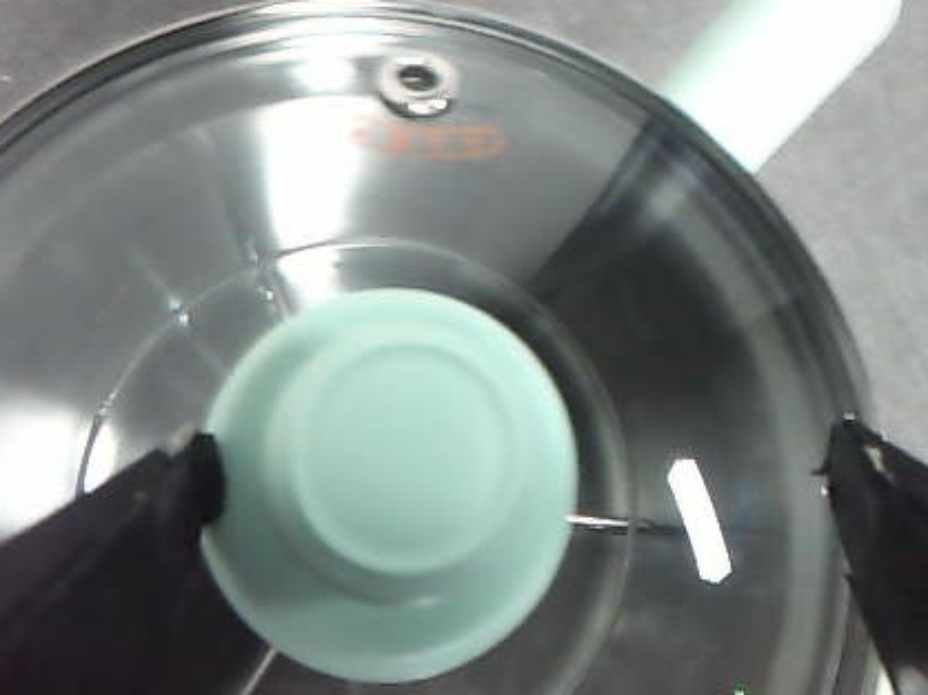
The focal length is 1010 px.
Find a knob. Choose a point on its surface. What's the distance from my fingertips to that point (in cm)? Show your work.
Where the fingertips would meet: at (528, 458), depth ~ 12.3 cm
Knob: at (389, 480), depth ~ 11.3 cm
Forward = object depth - fingertip depth = 11.3 - 12.3 = -1.0 cm
Right of the fingertips ~ -1.6 cm
Down from the fingertips ~ 0.0 cm
Distance = sqrt(forward**2 + right**2 + down**2) = sqrt((-1.0)**2 + (-1.6)**2 + 0.0**2) = 1.9 cm
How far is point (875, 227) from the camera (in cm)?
34.3
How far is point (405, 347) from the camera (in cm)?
11.7
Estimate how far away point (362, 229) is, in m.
0.176
